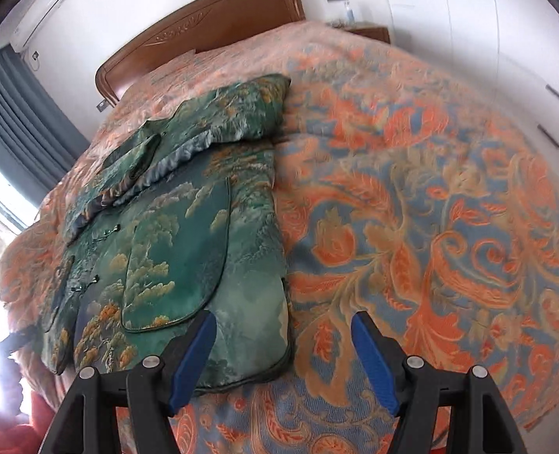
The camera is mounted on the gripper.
Operator: what depth is the spot at (x=421, y=378) at
Use inches. Answer in a sentence.
Robot: The distance between the camera and the spot at (x=421, y=378) comes out to 2.2 inches.
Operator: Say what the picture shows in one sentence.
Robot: A dark green garment lies spread out on a bed with a patterned orange and grey-blue cover, seen from behind dark gripper fingers.
Operator: What's the distance to the spot at (x=183, y=269) from the camera position in inches? Answer in a sentence.
Robot: The distance between the camera and the spot at (x=183, y=269) comes out to 7.5 inches.
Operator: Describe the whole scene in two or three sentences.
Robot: A dark green jacket is laid out on a bed covered with an orange and grey-blue paisley bedspread. A curved wooden headboard stands at the far end, with a pale wall to the right and a dark curtain to the left. Dark gripper fingers reach in from the bottom of the view.
Operator: The orange paisley bedspread at (x=444, y=213) is how far from the camera in inches? Answer in a sentence.
Robot: The range from the camera to the orange paisley bedspread at (x=444, y=213) is 6.9 inches.
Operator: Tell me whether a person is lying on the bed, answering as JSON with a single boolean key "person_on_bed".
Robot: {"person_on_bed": false}
